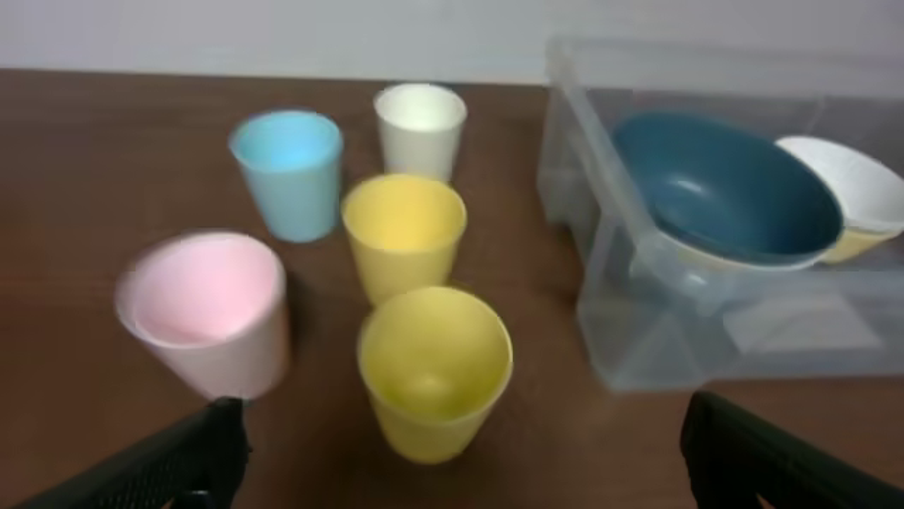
To bring the yellow cup near (403, 209) into the middle of the view after focusing on the pink cup near (202, 290), should I tell the operator to pan left or right?
right
Would nudging the camera rightward bring the pink cup near (202, 290) closer to the middle of the view?
no
If the image were displayed upside down on a monitor, which of the blue cup near (287, 142) or the pink cup near (202, 290) would a viewer see further up the screen?
the pink cup
Treated as a south-up map, would the blue cup near (287, 142) lie to the north of the pink cup near (202, 290)?
no
